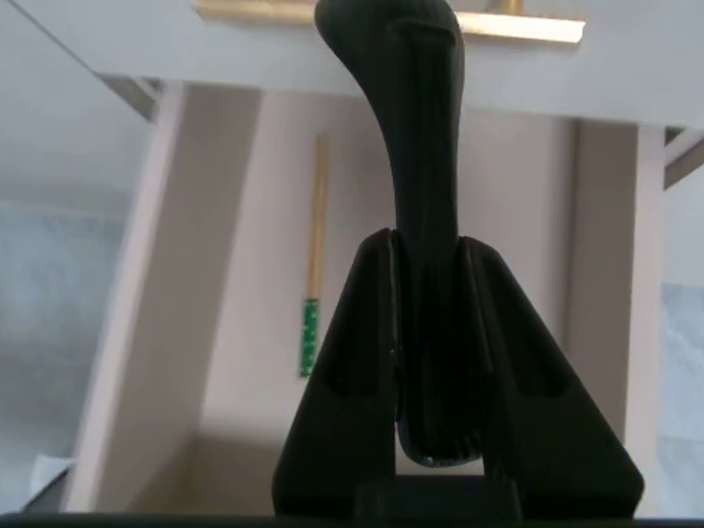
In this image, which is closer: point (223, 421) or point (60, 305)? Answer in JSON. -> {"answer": "point (223, 421)"}
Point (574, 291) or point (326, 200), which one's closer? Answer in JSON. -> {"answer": "point (574, 291)"}
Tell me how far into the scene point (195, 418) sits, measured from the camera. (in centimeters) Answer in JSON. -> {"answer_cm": 40.8}
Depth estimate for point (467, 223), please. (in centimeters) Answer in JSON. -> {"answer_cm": 40.4}
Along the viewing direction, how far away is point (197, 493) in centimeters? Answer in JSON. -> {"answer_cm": 41.0}
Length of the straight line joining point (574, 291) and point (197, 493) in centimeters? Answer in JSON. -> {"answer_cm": 35.4}
